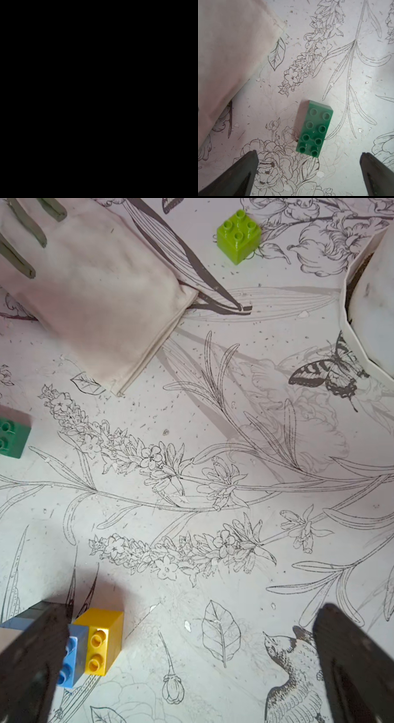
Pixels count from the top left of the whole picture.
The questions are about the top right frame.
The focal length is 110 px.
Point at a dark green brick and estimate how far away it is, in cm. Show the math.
Pixel: (315, 129)
Endpoints: (307, 154), (322, 104)
Apparent size = sqrt((322 - 307)**2 + (154 - 104)**2) = 52 px
Real size ~ 6.6 cm
Distance = focal length * real size / apparent size = 110 * 6.6 / 52 = 14.0 cm
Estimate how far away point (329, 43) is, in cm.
14.2
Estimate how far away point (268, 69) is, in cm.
14.8
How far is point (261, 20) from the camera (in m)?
0.13
